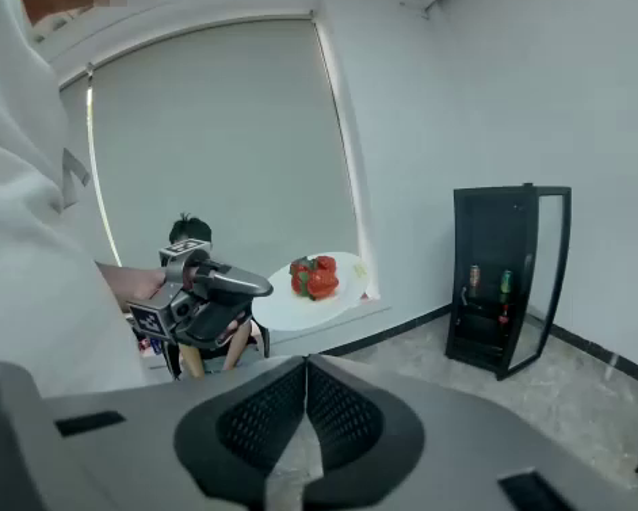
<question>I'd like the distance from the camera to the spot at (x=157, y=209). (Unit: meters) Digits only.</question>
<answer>1.106</answer>
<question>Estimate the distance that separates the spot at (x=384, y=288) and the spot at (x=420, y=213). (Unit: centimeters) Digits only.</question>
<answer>59.1</answer>
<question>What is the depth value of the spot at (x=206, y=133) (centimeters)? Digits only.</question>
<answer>107.7</answer>
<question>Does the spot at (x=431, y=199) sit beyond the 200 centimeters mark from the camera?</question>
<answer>no</answer>
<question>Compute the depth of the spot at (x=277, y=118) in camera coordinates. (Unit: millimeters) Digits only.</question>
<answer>1157</answer>
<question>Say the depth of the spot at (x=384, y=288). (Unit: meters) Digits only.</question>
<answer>1.394</answer>
